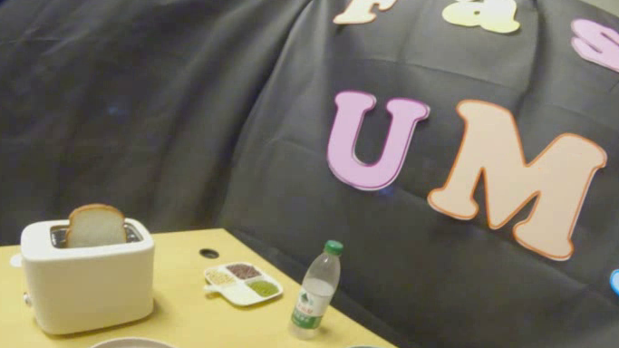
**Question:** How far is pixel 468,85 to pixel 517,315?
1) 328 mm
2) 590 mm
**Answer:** 2

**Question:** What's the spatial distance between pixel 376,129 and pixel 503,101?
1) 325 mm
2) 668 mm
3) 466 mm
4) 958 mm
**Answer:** 1

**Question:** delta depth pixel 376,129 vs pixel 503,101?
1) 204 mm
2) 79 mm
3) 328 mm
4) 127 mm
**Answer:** 1

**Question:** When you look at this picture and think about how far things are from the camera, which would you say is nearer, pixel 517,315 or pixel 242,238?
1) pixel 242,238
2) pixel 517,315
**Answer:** 2

